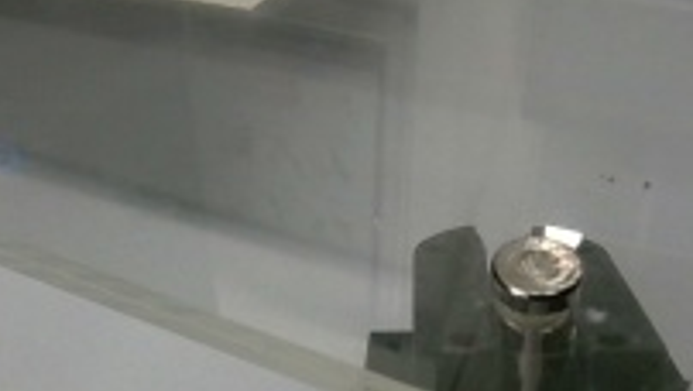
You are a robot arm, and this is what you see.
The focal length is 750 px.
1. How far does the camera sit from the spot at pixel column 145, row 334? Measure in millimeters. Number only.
143
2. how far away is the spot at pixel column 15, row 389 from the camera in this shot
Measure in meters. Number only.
0.147
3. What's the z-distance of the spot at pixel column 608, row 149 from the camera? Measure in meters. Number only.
0.147
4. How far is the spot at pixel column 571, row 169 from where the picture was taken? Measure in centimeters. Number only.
14.5
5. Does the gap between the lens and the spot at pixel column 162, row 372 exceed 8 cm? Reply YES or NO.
YES
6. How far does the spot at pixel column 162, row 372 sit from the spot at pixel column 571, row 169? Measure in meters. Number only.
0.087
